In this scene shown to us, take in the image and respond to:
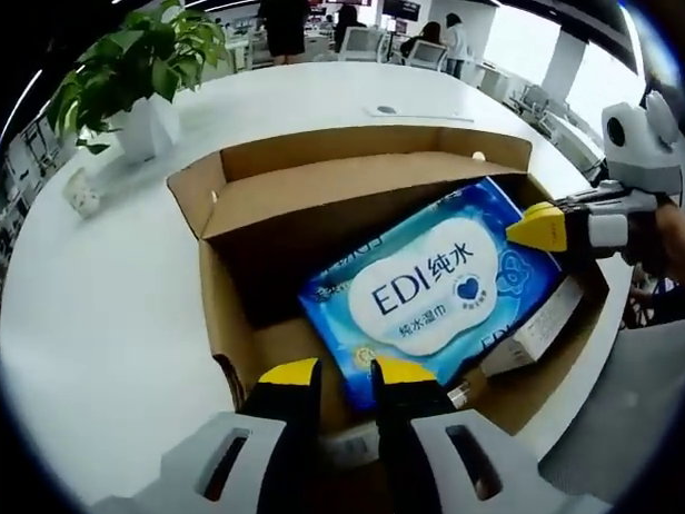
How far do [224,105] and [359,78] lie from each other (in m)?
0.400

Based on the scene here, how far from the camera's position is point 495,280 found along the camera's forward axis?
0.137 meters

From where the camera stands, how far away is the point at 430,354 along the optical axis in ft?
0.438

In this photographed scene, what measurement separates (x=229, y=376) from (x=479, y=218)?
0.184 metres

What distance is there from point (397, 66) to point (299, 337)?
3.599ft

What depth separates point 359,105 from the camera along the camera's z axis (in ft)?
1.374

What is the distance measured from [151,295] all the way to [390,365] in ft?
0.771

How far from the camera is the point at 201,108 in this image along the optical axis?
1.421 ft

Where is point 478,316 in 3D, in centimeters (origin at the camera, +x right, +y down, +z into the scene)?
(9.0, 4.0, 13.4)

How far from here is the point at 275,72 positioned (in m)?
0.597

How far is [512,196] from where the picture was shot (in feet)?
0.635

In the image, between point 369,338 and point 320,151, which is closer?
point 369,338

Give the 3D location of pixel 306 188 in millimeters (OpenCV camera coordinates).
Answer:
(-26, -49, 161)

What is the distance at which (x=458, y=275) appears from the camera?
0.472 ft

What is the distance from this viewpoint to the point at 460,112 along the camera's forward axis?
47.4 centimetres

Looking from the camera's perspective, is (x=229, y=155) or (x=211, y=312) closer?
(x=211, y=312)

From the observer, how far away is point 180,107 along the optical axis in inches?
18.33

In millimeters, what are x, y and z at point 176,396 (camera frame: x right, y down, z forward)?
(-143, 119, 136)

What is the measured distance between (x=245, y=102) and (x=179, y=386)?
0.555 m

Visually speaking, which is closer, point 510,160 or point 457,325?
point 457,325

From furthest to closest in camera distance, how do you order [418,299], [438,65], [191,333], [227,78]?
[438,65] > [227,78] > [191,333] > [418,299]

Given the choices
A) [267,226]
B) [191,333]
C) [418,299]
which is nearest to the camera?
[267,226]

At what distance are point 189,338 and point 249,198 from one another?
0.132 meters
